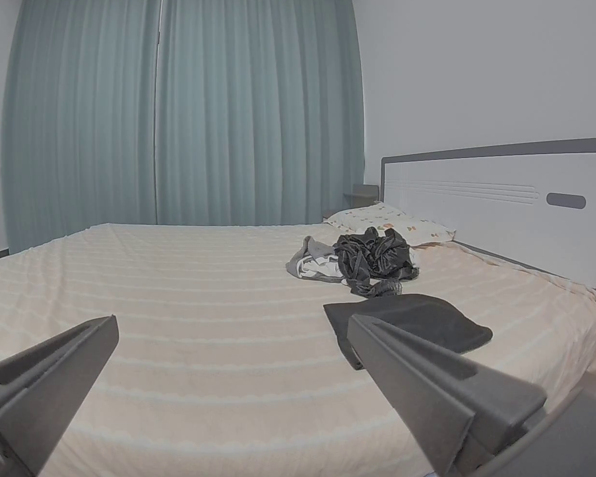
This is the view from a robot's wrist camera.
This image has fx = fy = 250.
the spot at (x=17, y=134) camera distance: 44.2 in
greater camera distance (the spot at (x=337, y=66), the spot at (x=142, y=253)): The spot at (x=337, y=66)
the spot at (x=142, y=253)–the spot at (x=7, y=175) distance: 74.8 in
